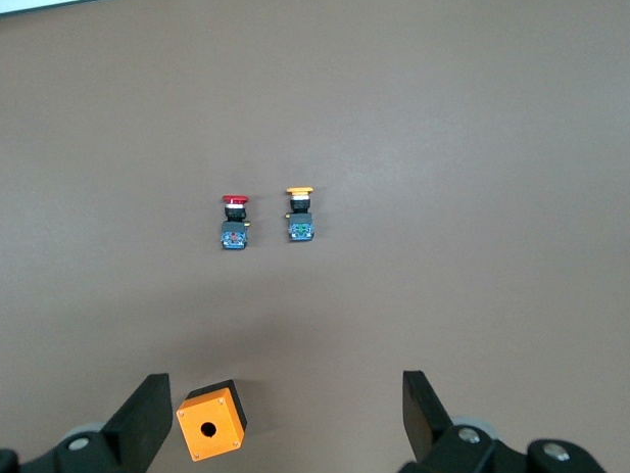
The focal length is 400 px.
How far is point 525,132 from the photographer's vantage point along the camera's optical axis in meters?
0.589

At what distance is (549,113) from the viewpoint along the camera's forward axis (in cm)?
58.7

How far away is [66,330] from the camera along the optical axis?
60.4 centimetres

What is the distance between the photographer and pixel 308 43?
1.908ft

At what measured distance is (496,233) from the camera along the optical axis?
0.598 metres

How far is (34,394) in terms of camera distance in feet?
1.997

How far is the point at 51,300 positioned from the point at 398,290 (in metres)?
0.534

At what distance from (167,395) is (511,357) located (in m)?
0.595

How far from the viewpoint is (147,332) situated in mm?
605

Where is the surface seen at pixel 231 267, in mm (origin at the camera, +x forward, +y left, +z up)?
(600, 127, -47)

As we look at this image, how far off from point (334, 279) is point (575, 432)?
0.447 meters

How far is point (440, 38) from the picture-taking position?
22.87 inches

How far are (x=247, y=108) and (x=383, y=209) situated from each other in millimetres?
253

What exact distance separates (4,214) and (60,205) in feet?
0.288

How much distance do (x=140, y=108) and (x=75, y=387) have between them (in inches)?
17.41

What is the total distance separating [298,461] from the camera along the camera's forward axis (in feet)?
2.022

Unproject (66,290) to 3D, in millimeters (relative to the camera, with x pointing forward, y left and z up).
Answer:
(601, 382, -83)

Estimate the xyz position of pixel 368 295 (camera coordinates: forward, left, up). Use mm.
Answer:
(603, -81, -90)
